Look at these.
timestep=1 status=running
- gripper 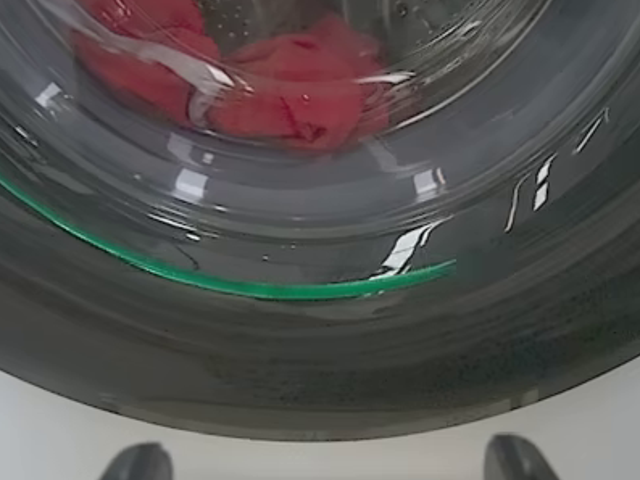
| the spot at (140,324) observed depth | 36.0 centimeters |
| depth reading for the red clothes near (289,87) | 43.6 centimeters |
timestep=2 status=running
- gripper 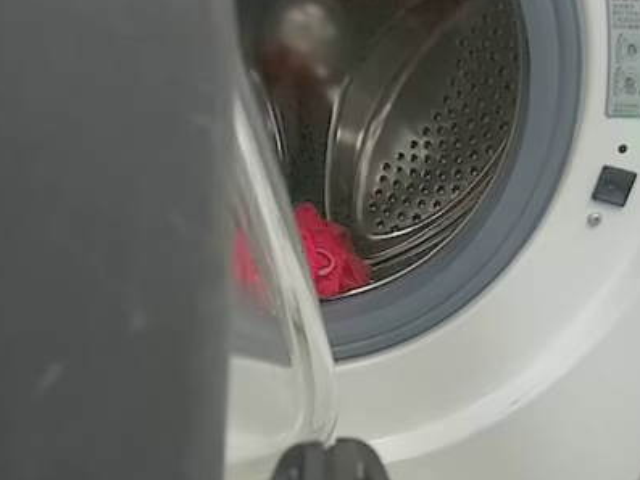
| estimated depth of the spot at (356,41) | 79.2 centimeters |
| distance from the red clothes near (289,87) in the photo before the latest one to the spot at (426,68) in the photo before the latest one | 7.4 centimeters |
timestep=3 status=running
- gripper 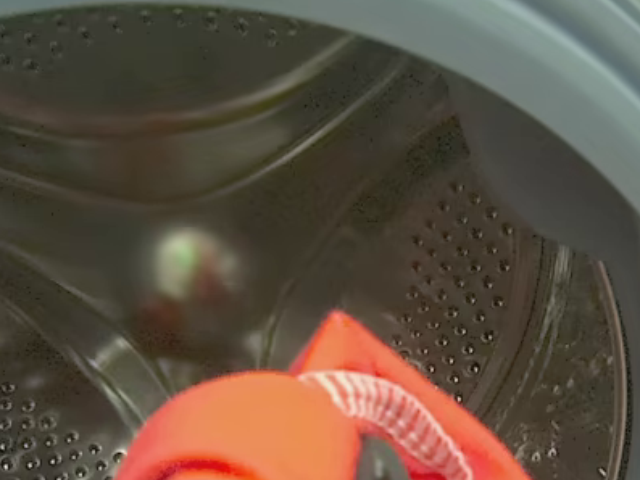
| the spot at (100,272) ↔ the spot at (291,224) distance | 12.5 centimeters |
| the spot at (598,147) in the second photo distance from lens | 48.0 centimeters |
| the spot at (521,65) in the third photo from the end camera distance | 38.6 centimeters |
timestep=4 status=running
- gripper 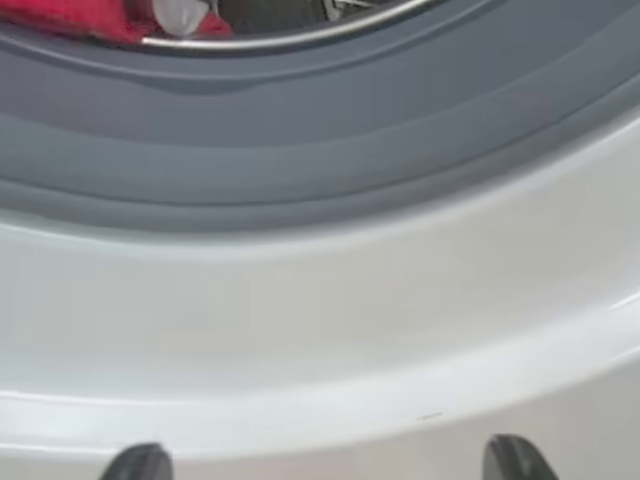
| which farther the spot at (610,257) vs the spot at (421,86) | the spot at (610,257) |
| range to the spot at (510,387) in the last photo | 26.8 centimeters |
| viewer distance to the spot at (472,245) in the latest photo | 25.1 centimeters |
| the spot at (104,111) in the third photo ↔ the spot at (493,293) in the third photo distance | 27.2 centimeters |
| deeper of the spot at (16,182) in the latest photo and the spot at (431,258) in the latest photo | the spot at (431,258) in the latest photo |
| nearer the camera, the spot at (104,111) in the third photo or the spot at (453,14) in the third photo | the spot at (453,14) in the third photo |
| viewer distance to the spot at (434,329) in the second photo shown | 52.5 centimeters |
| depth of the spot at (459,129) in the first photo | 40.1 centimeters |
